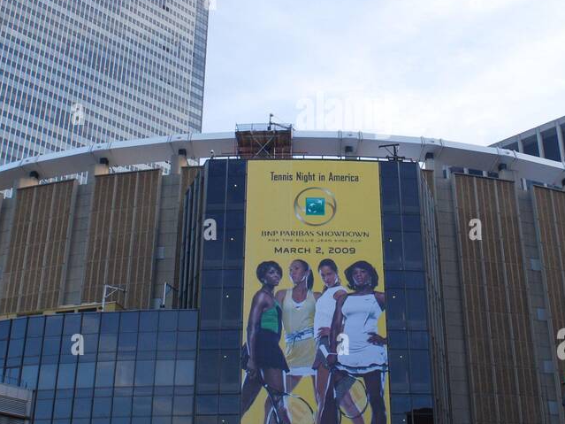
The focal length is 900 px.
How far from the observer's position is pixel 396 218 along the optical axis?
192 feet

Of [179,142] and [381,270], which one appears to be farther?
[179,142]

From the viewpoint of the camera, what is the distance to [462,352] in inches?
2557

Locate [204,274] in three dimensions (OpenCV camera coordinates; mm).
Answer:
(-4821, 3891, 57369)

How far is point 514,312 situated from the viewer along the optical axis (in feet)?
221

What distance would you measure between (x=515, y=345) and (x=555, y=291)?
6.33 m

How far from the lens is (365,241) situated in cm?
5737

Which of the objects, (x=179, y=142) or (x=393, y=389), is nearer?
(x=393, y=389)

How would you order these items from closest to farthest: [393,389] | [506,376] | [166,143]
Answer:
1. [393,389]
2. [506,376]
3. [166,143]

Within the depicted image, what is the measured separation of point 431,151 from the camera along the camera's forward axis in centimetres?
7460

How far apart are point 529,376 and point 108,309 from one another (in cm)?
3081

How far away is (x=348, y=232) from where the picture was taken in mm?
57563

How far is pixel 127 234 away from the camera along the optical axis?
72356 mm

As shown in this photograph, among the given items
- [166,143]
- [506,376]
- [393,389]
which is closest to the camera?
[393,389]

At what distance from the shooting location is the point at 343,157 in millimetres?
74503

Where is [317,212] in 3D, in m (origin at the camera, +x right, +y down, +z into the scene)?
(2.29, -0.01, 58.06)

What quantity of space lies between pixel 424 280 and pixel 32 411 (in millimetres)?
25013

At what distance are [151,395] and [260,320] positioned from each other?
7711mm

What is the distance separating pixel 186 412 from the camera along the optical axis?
54.2m

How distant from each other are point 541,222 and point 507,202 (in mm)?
3265

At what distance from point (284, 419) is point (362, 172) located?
54.8 ft

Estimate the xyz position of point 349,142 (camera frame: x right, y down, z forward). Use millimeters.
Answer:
(5529, -5667, 73900)

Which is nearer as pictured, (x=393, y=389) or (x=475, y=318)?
(x=393, y=389)
